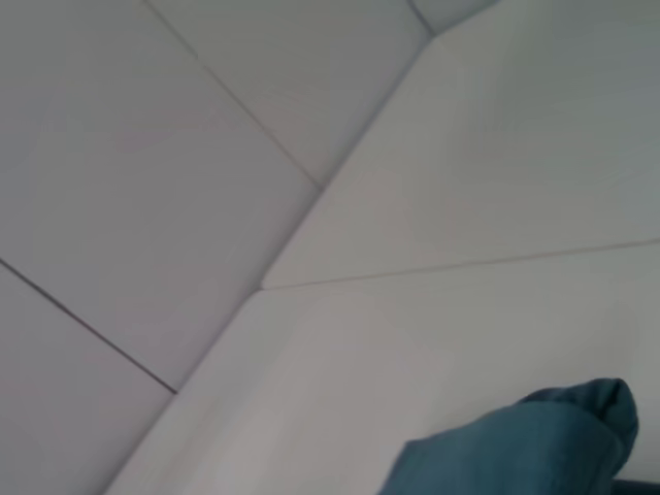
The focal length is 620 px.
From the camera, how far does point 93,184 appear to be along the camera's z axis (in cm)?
80.0

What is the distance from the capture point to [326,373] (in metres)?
0.600

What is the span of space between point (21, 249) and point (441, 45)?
28.66 inches

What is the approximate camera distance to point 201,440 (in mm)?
693

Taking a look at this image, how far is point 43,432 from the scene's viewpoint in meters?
0.757

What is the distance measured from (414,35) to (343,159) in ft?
0.905

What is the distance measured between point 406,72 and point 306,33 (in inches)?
8.31

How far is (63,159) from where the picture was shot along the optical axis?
78.0cm

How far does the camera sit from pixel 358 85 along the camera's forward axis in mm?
1049

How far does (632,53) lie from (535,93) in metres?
0.111

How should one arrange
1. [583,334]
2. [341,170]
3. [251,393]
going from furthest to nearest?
[341,170] > [251,393] > [583,334]

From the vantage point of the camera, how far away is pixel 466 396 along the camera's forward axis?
442 mm

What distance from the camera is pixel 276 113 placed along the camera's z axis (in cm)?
95.7

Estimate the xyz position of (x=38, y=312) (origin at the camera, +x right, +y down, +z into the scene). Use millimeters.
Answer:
(-357, 75, 758)

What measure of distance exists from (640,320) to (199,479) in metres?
0.451

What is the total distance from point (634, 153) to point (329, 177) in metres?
0.568

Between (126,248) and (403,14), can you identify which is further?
(403,14)

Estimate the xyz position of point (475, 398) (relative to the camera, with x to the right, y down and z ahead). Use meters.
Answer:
(0.097, 0.102, 0.434)

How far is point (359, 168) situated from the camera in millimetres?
946

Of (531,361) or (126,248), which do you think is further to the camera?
(126,248)

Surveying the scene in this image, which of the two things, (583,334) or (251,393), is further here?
(251,393)

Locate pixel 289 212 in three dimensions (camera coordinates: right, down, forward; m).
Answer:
(-0.072, -0.059, 0.965)

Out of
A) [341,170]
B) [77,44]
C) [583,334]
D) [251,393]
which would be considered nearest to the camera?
[583,334]
